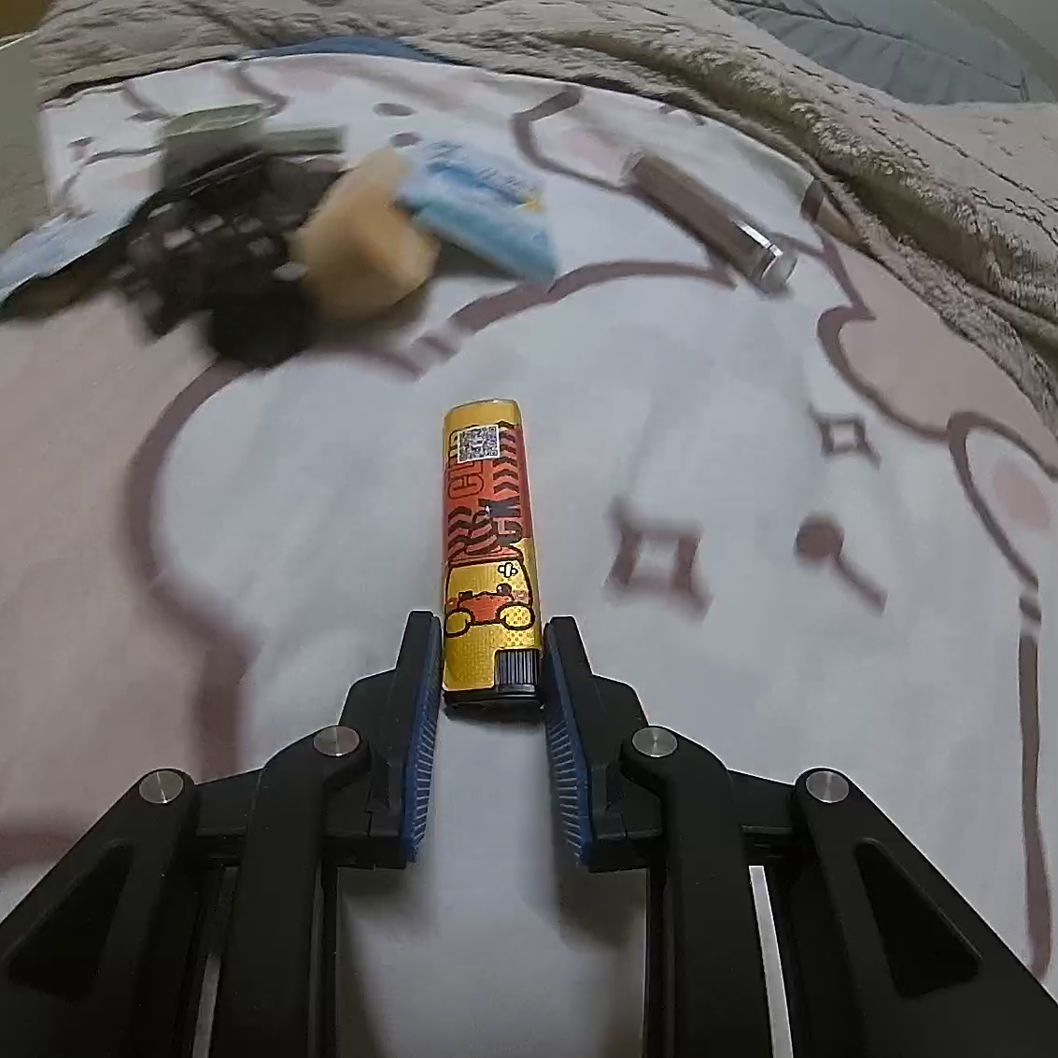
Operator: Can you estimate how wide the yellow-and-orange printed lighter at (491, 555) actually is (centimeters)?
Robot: 2.0 cm
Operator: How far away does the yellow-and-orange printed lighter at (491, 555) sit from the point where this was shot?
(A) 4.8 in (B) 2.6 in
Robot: A
